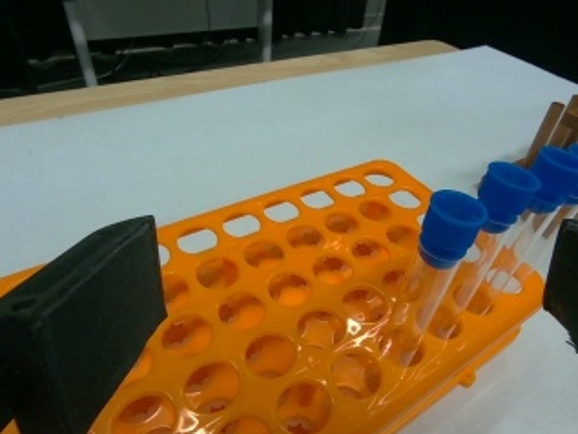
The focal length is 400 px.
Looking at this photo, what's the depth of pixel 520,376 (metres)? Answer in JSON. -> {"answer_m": 0.19}
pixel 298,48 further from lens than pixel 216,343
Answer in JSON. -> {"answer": true}
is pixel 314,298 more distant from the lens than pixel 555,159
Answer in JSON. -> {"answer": true}
